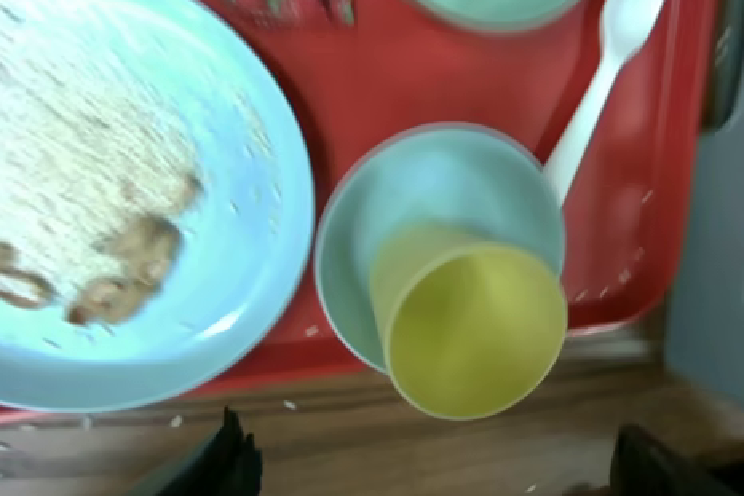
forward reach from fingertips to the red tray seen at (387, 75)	7.7 inches.
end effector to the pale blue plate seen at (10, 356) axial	4.5 inches.
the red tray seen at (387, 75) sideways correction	0.9 inches to the left.
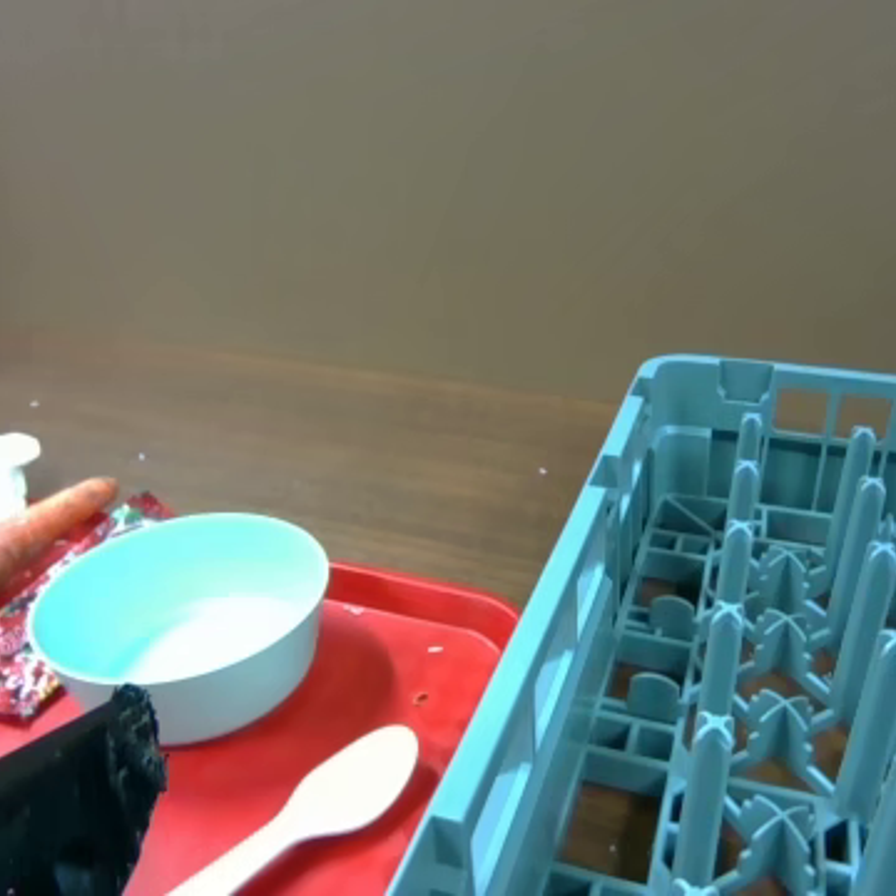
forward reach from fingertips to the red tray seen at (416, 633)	9.5 inches.
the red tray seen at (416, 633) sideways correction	2.4 inches to the left.
